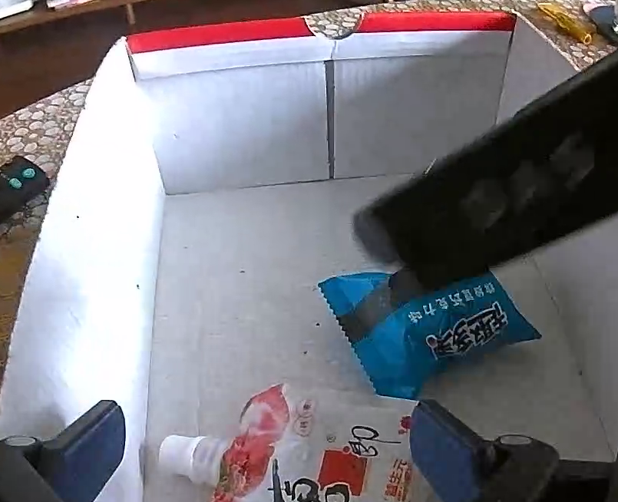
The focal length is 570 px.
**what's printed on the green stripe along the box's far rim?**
no green stripe there, it's red

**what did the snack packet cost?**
can't tell from the photo

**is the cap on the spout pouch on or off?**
The white cap is on the pouch.

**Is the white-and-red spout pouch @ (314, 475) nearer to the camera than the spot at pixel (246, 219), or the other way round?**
the white-and-red spout pouch @ (314, 475)

